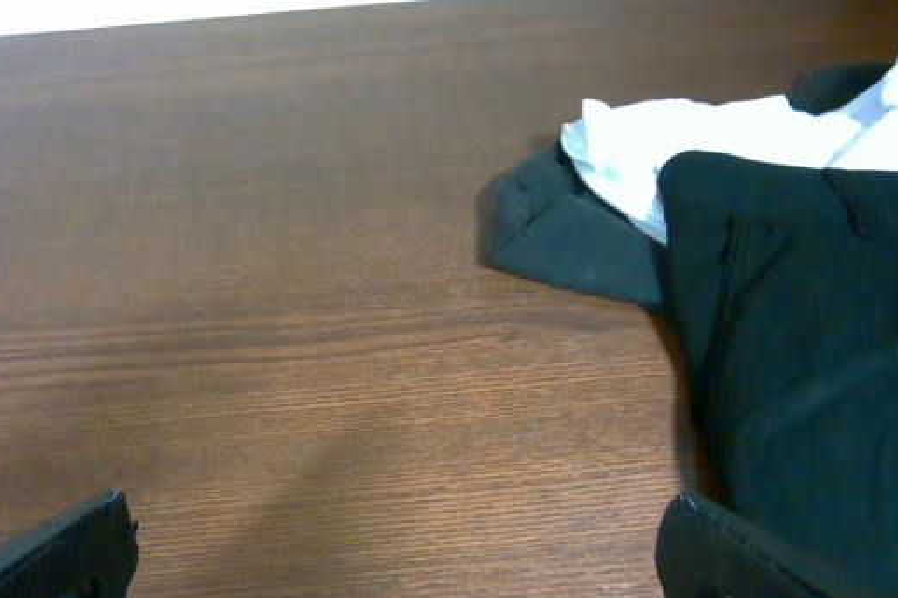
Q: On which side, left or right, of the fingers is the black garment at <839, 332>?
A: right
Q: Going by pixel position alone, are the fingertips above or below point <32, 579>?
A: above
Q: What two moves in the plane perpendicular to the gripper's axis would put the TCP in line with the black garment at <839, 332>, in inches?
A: 7.4 inches to the right, then 1.4 inches down
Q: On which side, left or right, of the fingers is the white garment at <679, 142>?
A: right
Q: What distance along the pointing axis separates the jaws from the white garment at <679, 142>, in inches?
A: 11.0 inches
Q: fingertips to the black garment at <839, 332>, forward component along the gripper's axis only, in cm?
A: 14.2 centimeters
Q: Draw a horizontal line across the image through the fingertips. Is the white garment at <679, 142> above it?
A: yes
